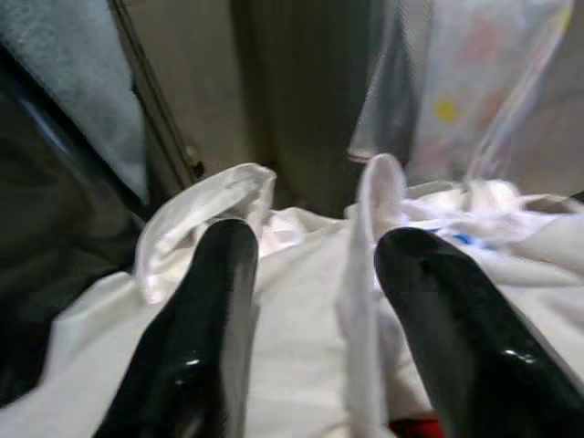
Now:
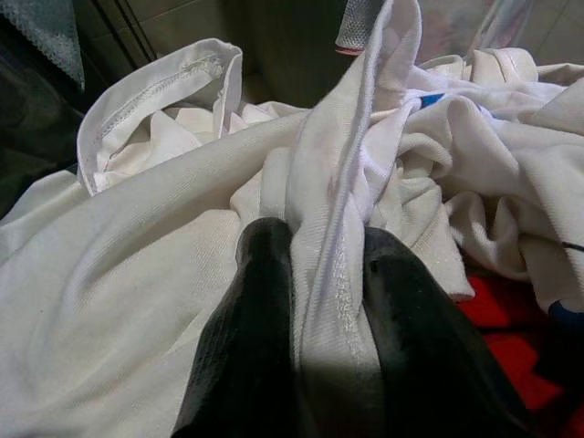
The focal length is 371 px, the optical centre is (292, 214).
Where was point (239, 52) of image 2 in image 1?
[272, 175]
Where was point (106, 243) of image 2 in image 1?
hidden
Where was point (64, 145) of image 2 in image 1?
[125, 250]
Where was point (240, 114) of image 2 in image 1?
[268, 223]
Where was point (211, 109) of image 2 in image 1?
[244, 220]
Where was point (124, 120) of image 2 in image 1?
[174, 230]
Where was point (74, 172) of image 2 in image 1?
[129, 274]
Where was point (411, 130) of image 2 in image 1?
hidden
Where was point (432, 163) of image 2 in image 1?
hidden
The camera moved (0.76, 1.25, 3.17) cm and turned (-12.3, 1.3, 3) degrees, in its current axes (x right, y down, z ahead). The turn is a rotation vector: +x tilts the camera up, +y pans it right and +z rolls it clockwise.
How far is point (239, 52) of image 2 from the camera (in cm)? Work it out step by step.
Same point in image 1: (272, 175)
Lens distortion: small
With the camera's turn undone = (272, 175) rotated by (12.3, -1.3, -3) degrees = (258, 93)
Parallax in y = 93 - 52 = 41 px
Pixels from centre = 93 - 214 = -121 px
Depth = (focal length * move down - pixels from centre * move ahead) / parallax = (371 * 1.25 - (-121) * 3.17) / 41 = (463.75 - (-383.57)) / 41 = 847.32 / 41 = 20.7 cm
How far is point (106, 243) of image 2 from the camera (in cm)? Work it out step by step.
Same point in image 1: hidden, so can't triangulate
Depth by eye: about 10.7 cm
